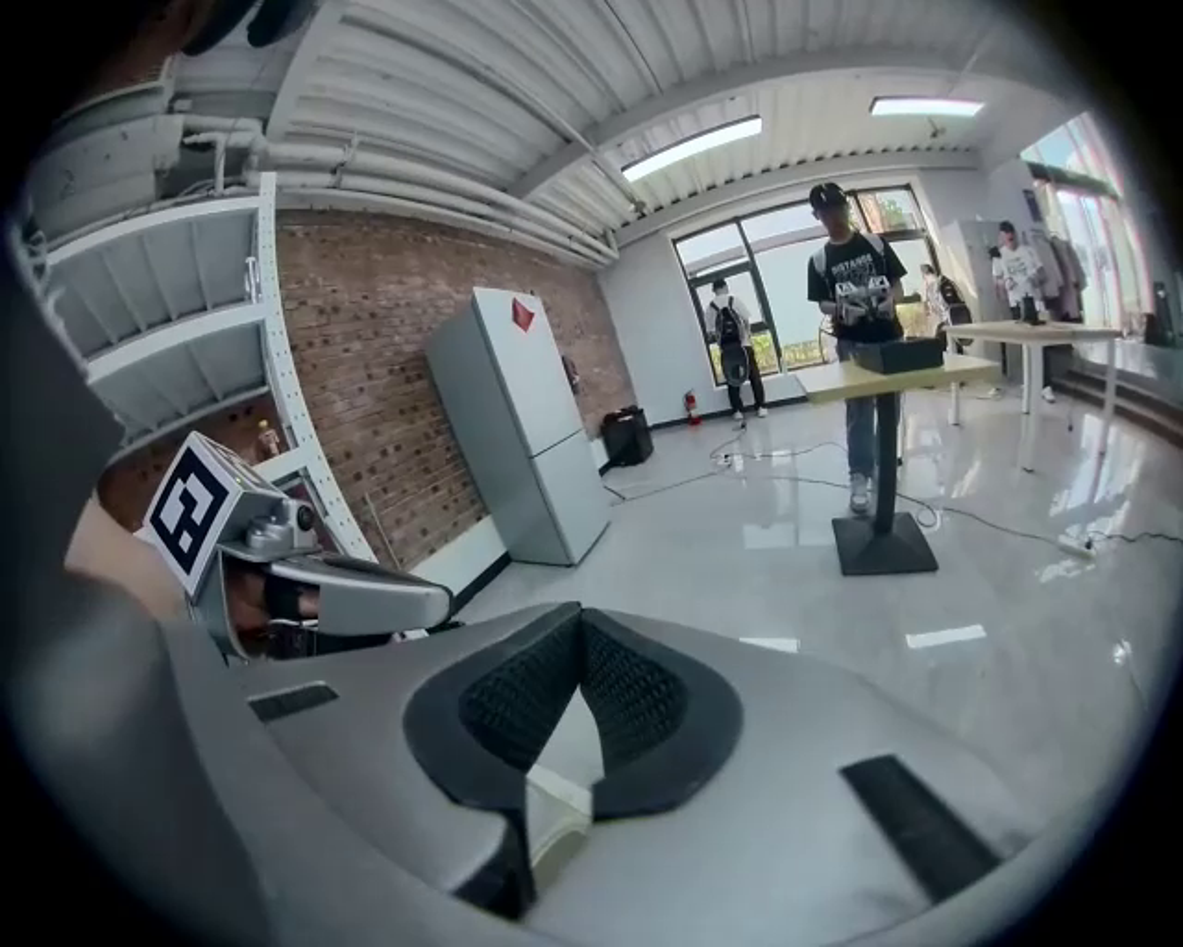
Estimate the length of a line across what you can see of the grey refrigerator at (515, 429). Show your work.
Physical size ~ 70.7 cm
Endpoints: (461, 448), (578, 408)
Size in the image = sqrt((578 - 461)**2 + (448 - 408)**2) = 124 px
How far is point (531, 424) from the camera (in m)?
1.339
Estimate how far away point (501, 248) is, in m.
2.118
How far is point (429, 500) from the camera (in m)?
1.438
